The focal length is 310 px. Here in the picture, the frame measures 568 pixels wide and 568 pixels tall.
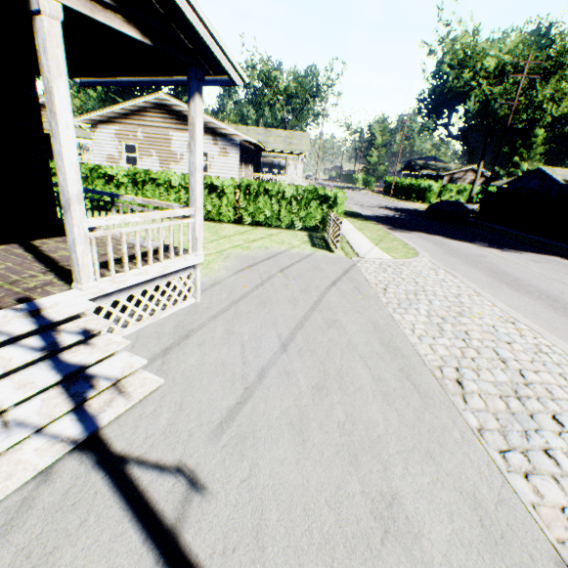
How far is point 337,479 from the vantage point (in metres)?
3.31

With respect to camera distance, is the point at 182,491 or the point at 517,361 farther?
the point at 517,361

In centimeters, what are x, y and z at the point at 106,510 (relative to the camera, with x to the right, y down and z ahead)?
(-162, 206, 279)

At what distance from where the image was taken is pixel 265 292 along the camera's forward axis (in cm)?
803

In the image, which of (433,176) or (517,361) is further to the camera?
(433,176)

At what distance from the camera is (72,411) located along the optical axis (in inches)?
141

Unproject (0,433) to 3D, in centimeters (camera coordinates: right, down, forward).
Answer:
(-275, 145, 299)

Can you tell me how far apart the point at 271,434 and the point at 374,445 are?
1274mm

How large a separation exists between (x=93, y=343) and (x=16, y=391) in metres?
1.03

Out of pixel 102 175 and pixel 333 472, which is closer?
pixel 333 472

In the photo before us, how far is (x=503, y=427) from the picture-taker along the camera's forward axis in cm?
426

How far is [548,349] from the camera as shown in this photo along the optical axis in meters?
6.50

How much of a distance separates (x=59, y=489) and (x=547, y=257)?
20.9 m

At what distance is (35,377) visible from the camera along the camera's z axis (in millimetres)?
3476

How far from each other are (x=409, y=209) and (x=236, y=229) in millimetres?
25136

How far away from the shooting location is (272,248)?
12.4 meters

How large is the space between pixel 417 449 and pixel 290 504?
1.76 m

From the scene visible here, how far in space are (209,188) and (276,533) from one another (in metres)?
15.0

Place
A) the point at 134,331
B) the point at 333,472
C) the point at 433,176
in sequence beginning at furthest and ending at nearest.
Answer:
the point at 433,176 → the point at 134,331 → the point at 333,472

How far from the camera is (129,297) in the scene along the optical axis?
6989 mm

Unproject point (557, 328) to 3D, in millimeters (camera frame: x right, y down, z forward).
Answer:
(6659, 1100, 7625)

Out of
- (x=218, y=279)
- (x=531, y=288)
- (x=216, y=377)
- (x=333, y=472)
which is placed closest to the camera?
(x=333, y=472)

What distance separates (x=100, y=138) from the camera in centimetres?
2189
